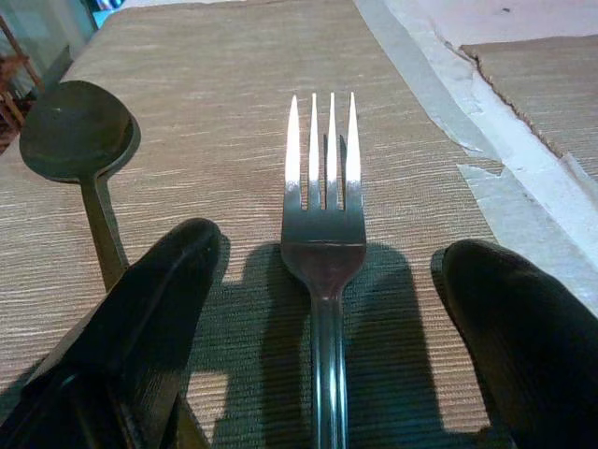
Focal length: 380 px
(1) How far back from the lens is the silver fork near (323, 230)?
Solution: ~11.6 cm.
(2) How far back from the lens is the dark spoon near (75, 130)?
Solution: ~15.4 cm.
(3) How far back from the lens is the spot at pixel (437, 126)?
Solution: ~15.9 cm.
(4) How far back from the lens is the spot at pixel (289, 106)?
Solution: ~17.5 cm.
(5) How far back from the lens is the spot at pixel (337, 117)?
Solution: ~16.6 cm.
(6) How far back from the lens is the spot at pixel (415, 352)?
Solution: ~9.5 cm.
